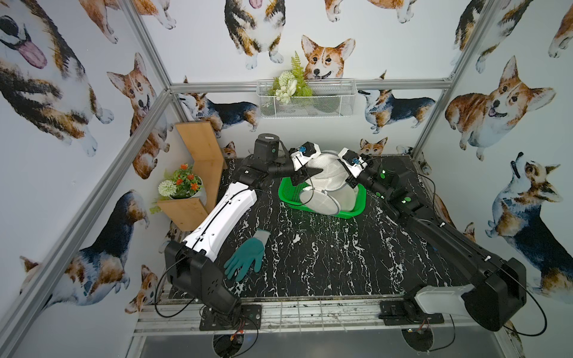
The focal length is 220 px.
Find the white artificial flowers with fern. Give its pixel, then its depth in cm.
(288, 84), 80.7 cm
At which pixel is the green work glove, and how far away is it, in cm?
(249, 249), 91.1 cm
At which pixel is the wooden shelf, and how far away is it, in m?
(202, 143), 1.050 m
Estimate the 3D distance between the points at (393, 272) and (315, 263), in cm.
30.0
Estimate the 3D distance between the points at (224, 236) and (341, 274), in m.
0.540
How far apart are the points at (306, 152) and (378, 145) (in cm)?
77.6
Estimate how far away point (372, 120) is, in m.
1.108
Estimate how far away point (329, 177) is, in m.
0.742
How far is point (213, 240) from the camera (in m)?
0.448
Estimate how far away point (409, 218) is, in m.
0.540
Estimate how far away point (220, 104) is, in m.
1.026
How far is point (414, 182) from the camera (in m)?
1.136
